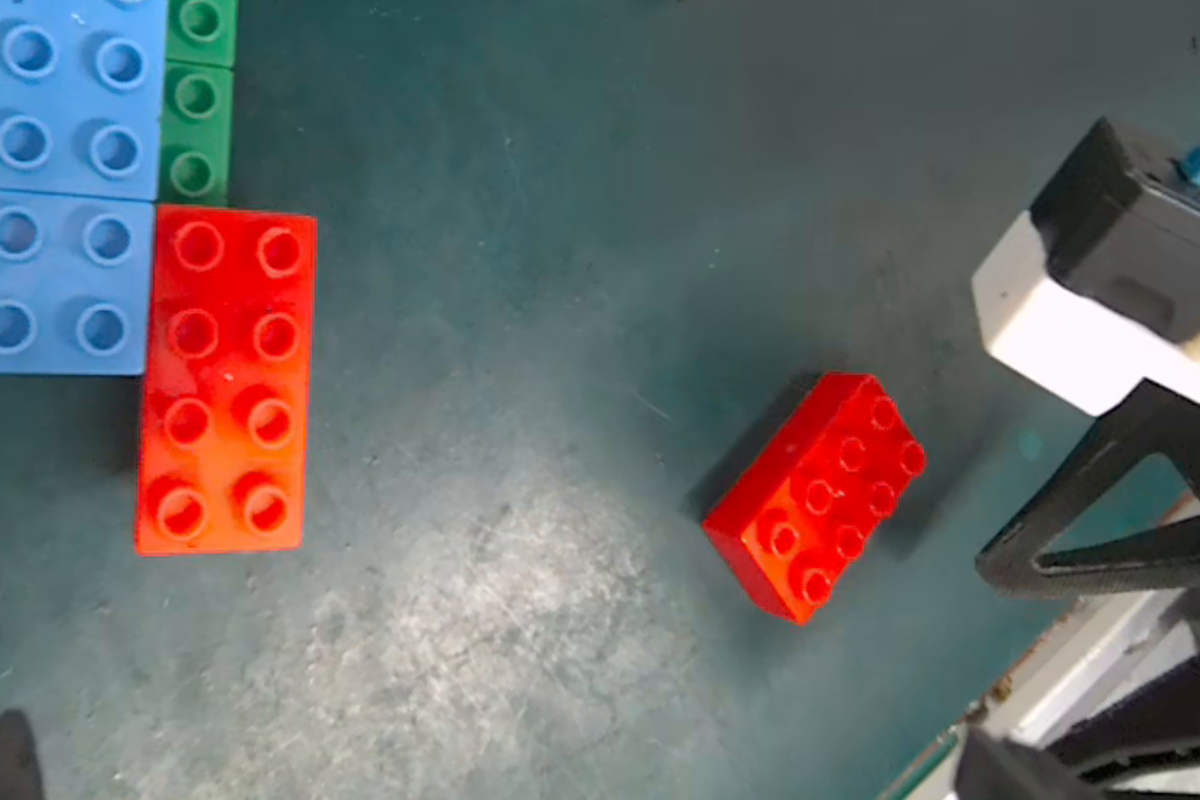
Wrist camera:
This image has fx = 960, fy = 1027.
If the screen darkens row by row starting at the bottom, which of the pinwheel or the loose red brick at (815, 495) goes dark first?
the loose red brick
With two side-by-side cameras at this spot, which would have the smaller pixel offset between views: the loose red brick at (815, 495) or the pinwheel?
the loose red brick
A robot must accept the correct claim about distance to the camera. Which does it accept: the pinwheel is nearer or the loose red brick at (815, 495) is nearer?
the pinwheel is nearer
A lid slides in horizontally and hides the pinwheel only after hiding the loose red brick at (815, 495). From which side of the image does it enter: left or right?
right
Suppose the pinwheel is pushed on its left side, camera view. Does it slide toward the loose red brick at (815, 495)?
yes
